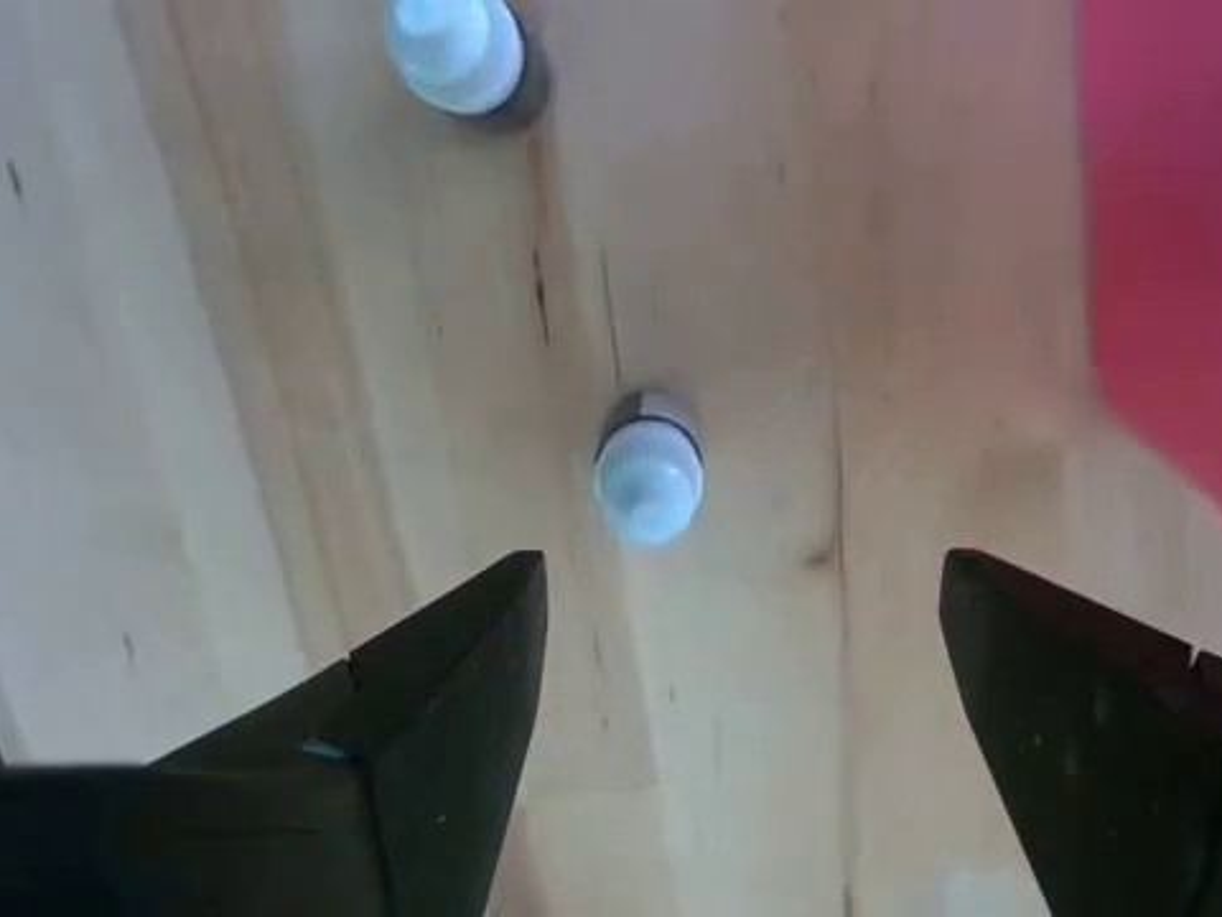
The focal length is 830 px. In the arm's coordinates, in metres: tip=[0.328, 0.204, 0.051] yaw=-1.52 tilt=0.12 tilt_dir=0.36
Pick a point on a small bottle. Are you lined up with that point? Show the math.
Small bottle: at (647, 462)
Spot straight below the gripper: (751, 482)
Gap right in the image ≈ -0.017 m
Gap up in the image ≈ 0.014 m
Image right, in the arm's axes = (cos(yaw), sin(yaw)) = (cos(-1.52), sin(-1.52)) = (0.051, -0.999)
Image up, in the arm's axes = (-sin(yaw), cos(yaw)) = (0.999, 0.051)
Move = gap right * image right + gap up * image up = -0.017 * (0.051, -0.999) + 0.014 * (0.999, 0.051) = (0.013, 0.018) m
Goal = tip + move = (0.328, 0.204) + (0.013, 0.018) = (0.341, 0.222) m
Distance to move = sqrt(0.013^2 + 0.018^2) = 0.022 m
Lined up (within 0.02 m)? 0.022 >= 0.02, so no
